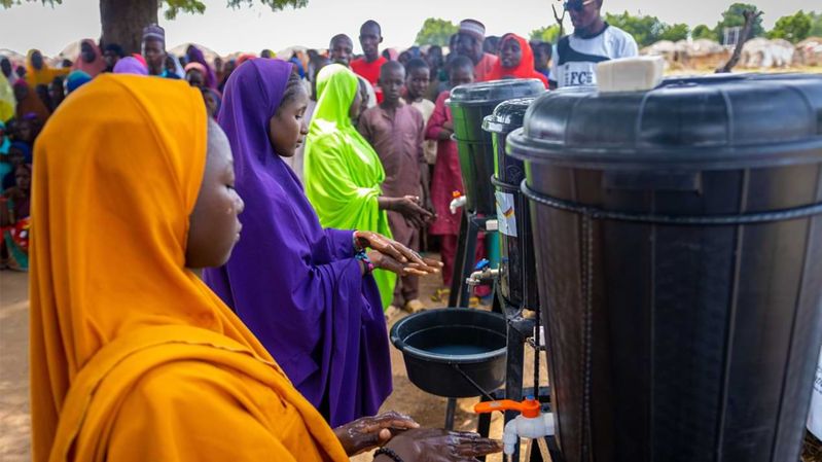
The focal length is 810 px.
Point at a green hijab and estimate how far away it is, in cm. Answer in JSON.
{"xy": [344, 167], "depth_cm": 380.3}
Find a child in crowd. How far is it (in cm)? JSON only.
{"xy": [400, 166], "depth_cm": 453.2}
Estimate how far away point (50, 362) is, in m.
1.582
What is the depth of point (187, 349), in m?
1.550
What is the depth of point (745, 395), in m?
1.526
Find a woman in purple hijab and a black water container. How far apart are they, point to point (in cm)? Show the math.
Woman in purple hijab: at (299, 257), depth ≈ 243.8 cm
Black water container: at (511, 209), depth ≈ 223.0 cm
Offset in the image plane ≈ 62.8 cm
Depth offset = 243.8 − 223.0 = 20.8 cm
Straight-line distance = √(offset in the image plane² + depth offset²) = √(62.8² + 20.8²) = 66.2 cm
